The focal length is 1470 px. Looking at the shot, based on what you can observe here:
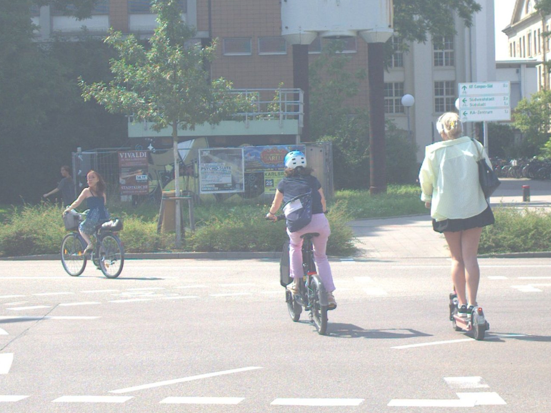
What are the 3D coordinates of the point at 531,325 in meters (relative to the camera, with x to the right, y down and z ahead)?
(2.35, 1.08, 13.53)

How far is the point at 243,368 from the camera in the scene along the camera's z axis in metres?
10.7

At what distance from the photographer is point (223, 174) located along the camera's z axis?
3978 centimetres

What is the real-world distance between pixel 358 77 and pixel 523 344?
1730 inches

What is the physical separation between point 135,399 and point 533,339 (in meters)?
4.18

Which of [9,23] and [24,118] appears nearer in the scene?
[9,23]

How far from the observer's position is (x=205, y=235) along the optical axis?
30276mm

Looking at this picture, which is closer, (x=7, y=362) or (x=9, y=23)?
(x=7, y=362)

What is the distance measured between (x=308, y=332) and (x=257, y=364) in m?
2.40

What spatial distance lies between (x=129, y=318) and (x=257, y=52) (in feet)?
175

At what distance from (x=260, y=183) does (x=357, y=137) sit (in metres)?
10.7

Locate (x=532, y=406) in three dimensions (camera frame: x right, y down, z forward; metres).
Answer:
(1.52, 1.17, 8.73)

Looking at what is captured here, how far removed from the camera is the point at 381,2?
46.4 metres

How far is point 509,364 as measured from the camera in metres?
10.6

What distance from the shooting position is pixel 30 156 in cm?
4780

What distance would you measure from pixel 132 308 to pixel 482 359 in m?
6.38

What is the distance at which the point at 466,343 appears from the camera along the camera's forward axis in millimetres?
11959

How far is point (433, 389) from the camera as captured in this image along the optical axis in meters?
9.55

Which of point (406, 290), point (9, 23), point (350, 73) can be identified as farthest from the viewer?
point (350, 73)

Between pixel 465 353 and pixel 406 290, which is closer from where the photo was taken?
pixel 465 353

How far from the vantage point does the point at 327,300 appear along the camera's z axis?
12.8 m

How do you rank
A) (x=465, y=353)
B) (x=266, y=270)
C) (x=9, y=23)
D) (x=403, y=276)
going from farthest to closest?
(x=9, y=23), (x=266, y=270), (x=403, y=276), (x=465, y=353)

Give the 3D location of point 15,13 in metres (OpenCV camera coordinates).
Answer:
(-7.36, -5.42, 41.51)
